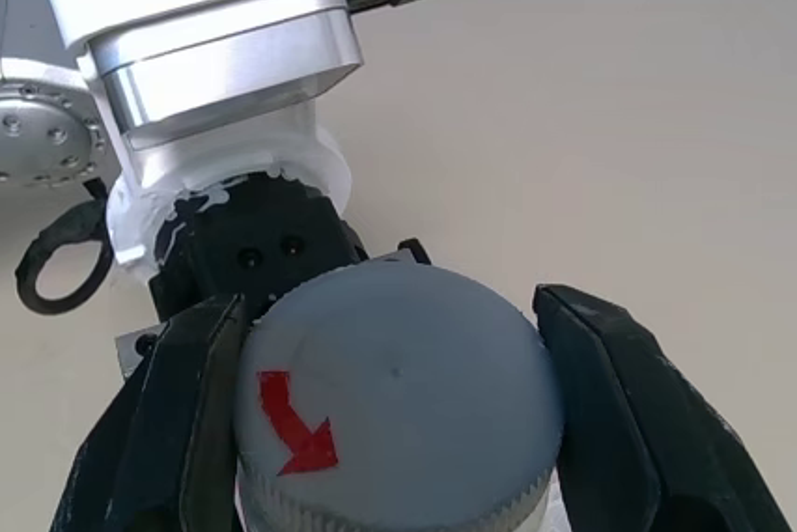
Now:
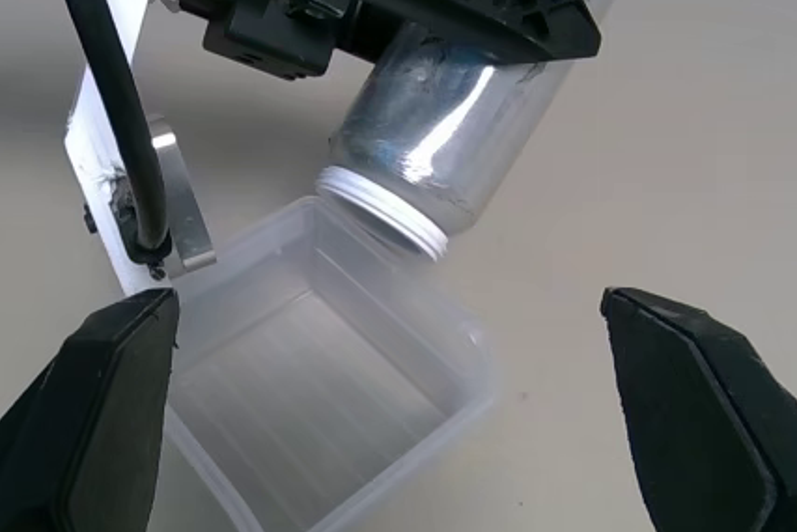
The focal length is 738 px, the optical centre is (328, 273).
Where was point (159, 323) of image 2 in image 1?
on the gripper
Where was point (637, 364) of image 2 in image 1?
on the gripper
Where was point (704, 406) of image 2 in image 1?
on the gripper
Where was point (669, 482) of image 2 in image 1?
on the gripper
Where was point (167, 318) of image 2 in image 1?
on the gripper
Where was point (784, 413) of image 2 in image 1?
on the gripper
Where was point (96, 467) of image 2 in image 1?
on the gripper
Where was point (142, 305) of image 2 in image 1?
on the gripper
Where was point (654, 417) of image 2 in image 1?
on the gripper
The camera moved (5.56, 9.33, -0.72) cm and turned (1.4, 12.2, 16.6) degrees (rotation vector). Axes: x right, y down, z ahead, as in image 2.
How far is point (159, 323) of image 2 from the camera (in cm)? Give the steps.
Same point in image 1: it moves with the camera, so can't triangulate
Estimated depth: about 11.3 cm
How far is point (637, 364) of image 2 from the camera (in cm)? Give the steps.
Same point in image 1: it moves with the camera, so can't triangulate
Estimated depth: about 11.1 cm
